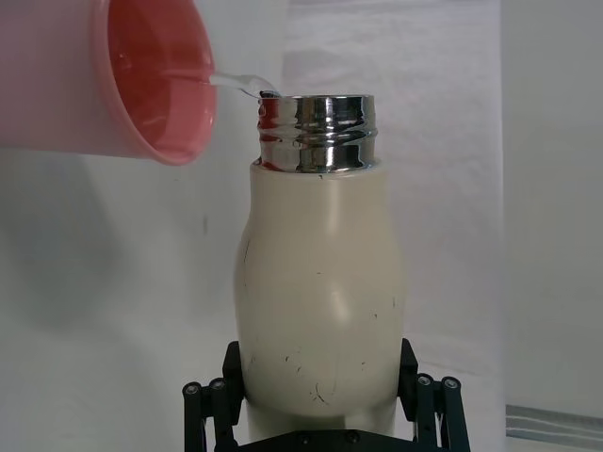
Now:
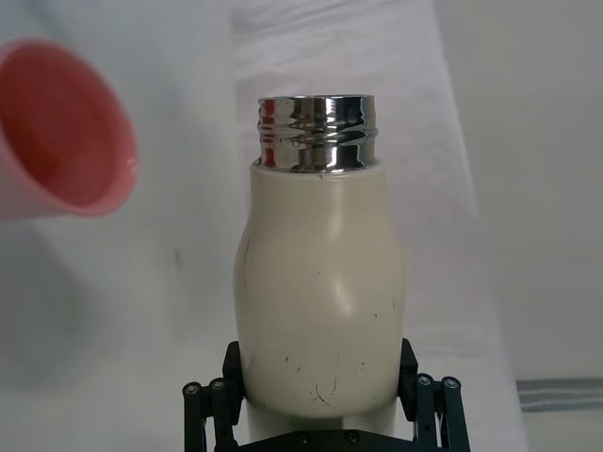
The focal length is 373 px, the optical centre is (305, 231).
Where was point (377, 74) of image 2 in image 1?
[429, 73]
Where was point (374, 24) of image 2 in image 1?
[435, 21]
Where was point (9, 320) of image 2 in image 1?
[49, 257]
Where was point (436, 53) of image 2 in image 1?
[494, 61]
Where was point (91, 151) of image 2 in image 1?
[169, 94]
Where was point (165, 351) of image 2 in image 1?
[182, 315]
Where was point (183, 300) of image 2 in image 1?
[205, 266]
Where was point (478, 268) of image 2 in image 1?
[495, 287]
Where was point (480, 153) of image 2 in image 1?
[511, 172]
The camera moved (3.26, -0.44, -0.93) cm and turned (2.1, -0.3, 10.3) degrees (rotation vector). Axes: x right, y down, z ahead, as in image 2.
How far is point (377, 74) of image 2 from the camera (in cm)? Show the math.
Match in image 1: (429, 73)
Lens distortion: small
With the camera's turn undone = (429, 73) rotated by (-2.1, 0.3, -10.3) degrees = (401, 69)
Shift in x = 401 - 377 = 24 px
Pixels from centre = 401 - 305 = 96 px
Depth = (focal length * move right - pixels from centre * move ahead) / shift = (373 * 3.26 - 96 * (-0.93)) / 24 = (1215.98 - (-89.28)) / 24 = 1305.26 / 24 = 54.4 cm
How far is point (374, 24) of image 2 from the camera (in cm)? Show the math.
Match in image 1: (435, 21)
Lens distortion: small
With the camera's turn undone = (435, 21) rotated by (-2.1, 0.3, -10.3) degrees = (397, 19)
Shift in x = 397 - 374 = 23 px
Pixels from centre = 397 - 305 = 92 px
Depth = (focal length * move right - pixels from centre * move ahead) / shift = (373 * 3.26 - 92 * (-0.93)) / 23 = (1215.98 - (-85.56)) / 23 = 1301.54 / 23 = 56.6 cm
